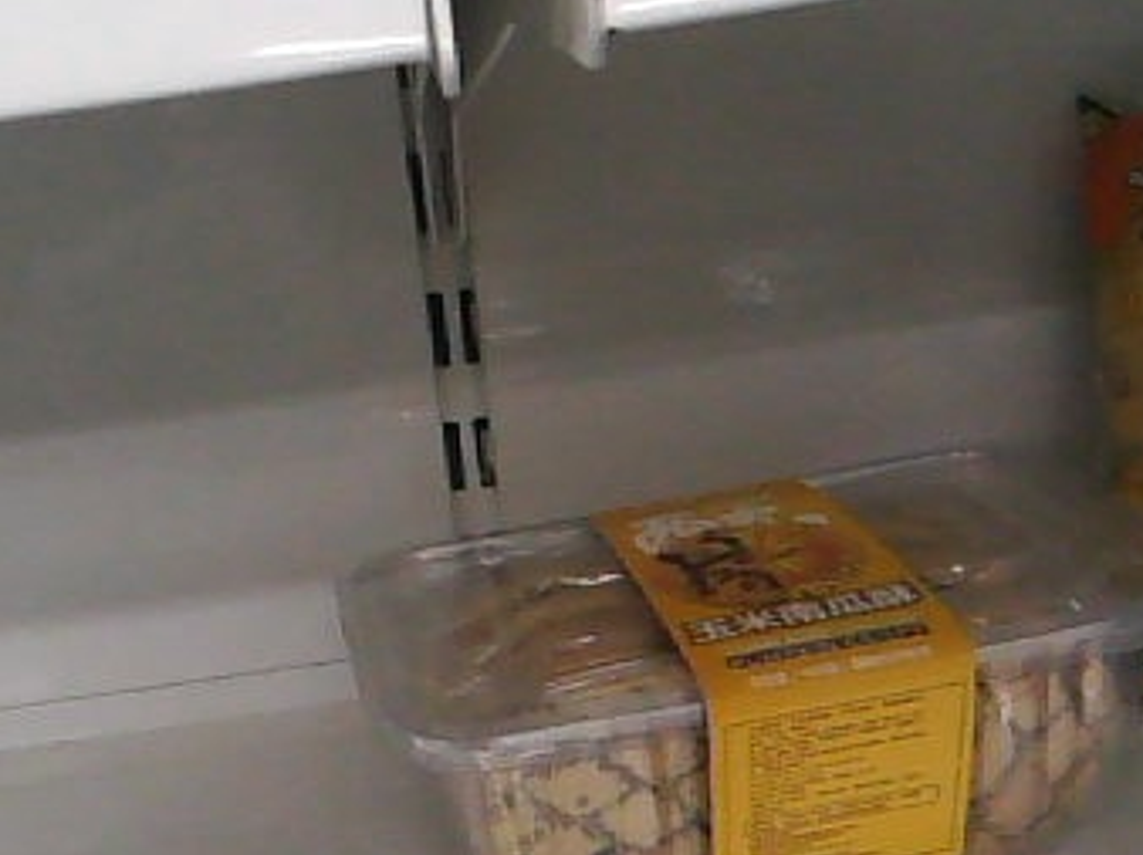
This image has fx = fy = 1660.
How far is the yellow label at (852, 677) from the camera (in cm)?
43.8
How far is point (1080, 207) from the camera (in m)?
0.61
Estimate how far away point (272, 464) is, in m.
0.63
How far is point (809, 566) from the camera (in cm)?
49.6
